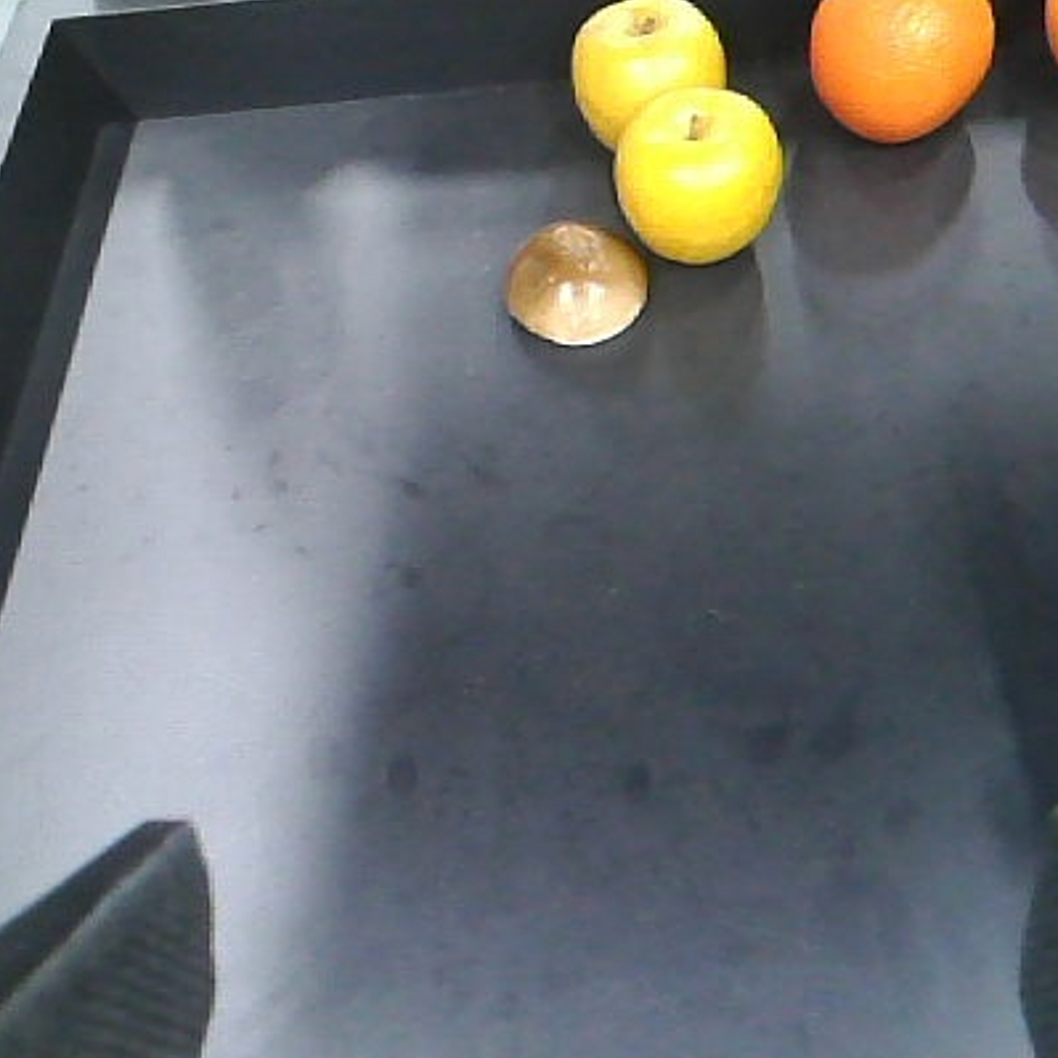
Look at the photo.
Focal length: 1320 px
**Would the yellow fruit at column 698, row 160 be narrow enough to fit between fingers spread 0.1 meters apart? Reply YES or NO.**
YES

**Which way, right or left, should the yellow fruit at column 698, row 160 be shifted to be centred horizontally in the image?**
Left

